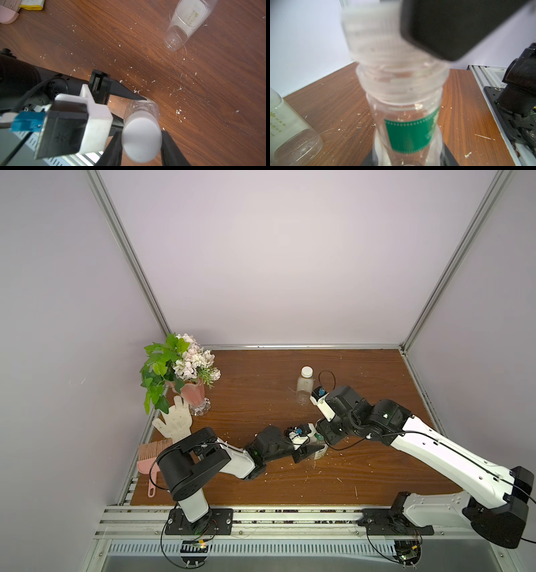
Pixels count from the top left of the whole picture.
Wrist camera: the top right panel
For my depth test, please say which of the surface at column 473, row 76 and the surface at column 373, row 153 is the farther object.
the surface at column 473, row 76
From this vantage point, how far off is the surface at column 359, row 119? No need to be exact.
~26 centimetres
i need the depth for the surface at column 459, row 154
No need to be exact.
~18 centimetres
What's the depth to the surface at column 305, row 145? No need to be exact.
~17 centimetres
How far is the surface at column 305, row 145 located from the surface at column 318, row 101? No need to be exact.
~20 centimetres
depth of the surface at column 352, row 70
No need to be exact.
~53 centimetres
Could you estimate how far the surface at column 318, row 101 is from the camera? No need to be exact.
~33 centimetres
